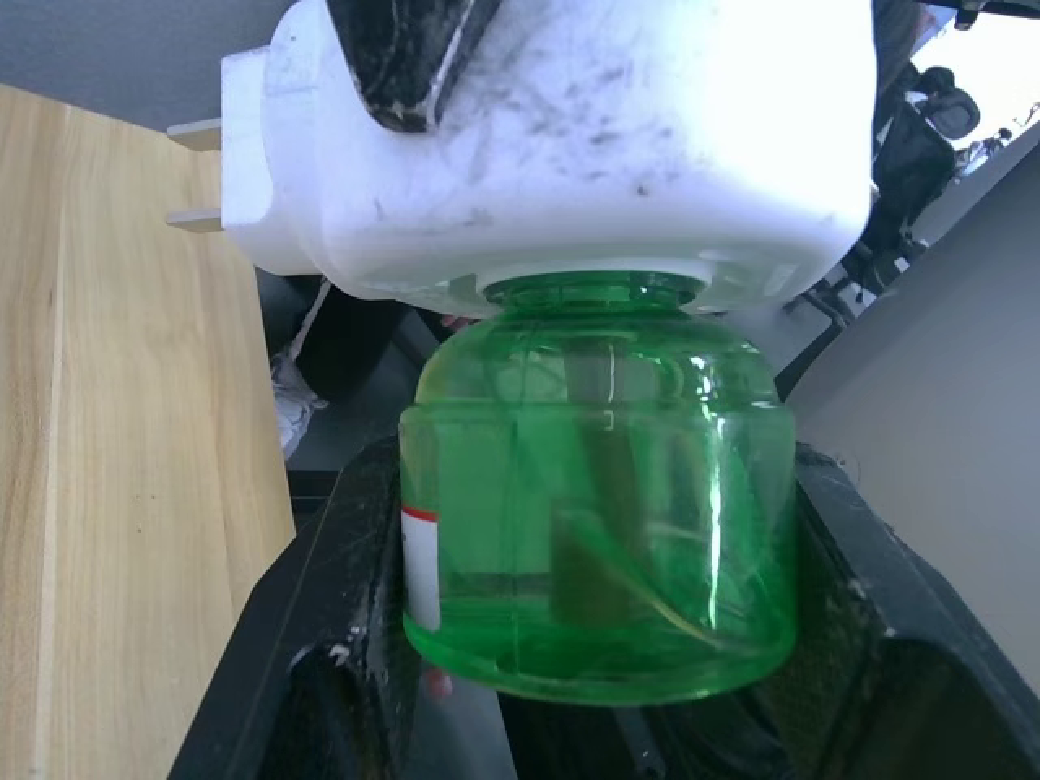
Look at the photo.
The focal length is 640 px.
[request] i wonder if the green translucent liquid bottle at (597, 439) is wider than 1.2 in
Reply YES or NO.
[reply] YES
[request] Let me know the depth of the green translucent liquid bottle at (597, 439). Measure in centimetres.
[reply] Approximately 6.1 cm.
